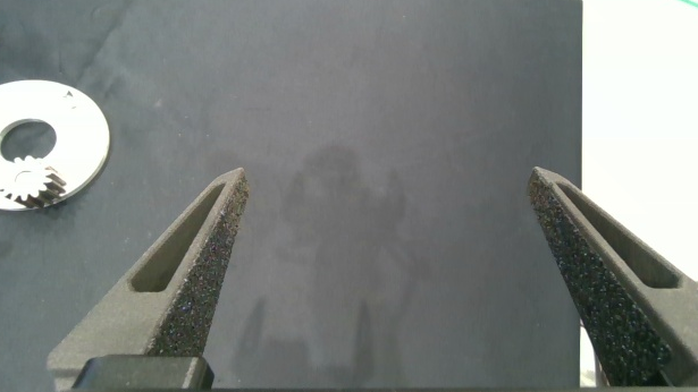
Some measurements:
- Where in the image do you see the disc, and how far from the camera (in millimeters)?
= (82, 134), 373 mm
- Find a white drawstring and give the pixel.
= Not in the image.
